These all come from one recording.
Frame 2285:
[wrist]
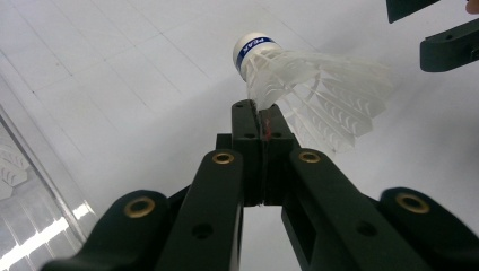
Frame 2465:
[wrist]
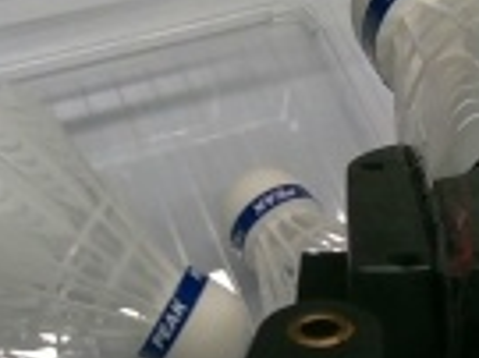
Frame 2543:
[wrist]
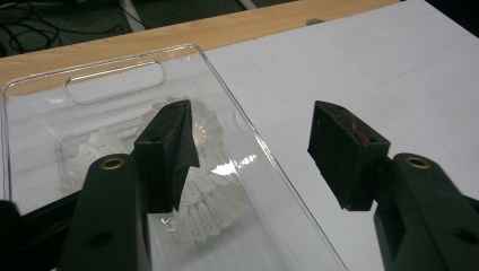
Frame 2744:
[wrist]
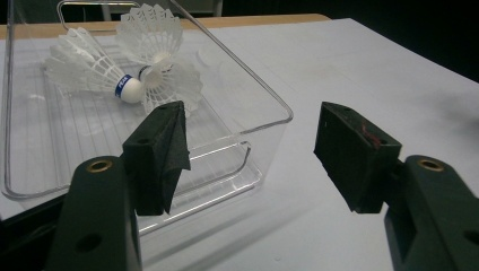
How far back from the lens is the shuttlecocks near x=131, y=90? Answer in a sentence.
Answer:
The photo places the shuttlecocks near x=131, y=90 at a depth of 242 mm.
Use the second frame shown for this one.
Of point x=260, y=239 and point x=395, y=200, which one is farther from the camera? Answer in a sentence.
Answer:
Of point x=395, y=200 and point x=260, y=239, the one sitting further away is point x=260, y=239.
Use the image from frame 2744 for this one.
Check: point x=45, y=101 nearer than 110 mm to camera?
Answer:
no
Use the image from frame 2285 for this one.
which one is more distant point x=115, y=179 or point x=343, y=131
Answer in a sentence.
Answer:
Of point x=115, y=179 and point x=343, y=131, the camera is farther from point x=115, y=179.
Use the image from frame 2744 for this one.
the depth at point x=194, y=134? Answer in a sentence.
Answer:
The distance from the camera to point x=194, y=134 comes out to 247 mm.
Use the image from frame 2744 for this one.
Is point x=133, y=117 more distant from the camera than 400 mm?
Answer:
no
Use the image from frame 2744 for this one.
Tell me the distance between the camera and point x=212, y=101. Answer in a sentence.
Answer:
Along the camera's viewing axis, point x=212, y=101 is 286 mm out.
